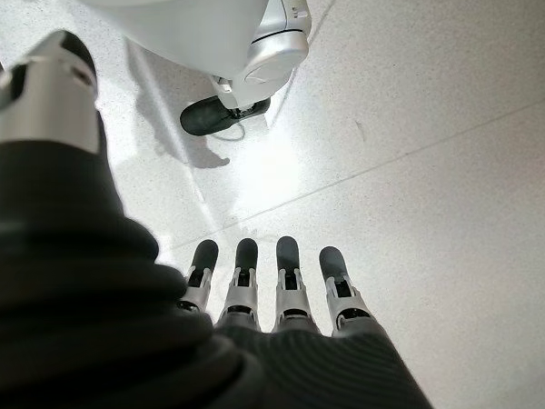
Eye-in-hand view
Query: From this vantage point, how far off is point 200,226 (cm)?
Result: It's roughly 51.6 cm from the lens.
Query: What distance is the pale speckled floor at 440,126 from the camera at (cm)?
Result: The depth is 56.3 cm.
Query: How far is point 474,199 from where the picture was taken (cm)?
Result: Around 59.1 cm.
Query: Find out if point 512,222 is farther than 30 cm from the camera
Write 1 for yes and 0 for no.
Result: 1
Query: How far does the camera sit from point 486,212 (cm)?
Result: 59.8 cm.
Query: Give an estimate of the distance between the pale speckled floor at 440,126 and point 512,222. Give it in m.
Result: About 0.269 m, straight-line.
